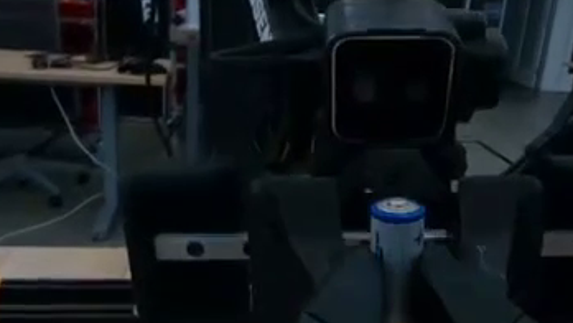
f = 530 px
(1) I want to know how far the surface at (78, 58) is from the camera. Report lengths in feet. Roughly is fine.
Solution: Roughly 9 ft
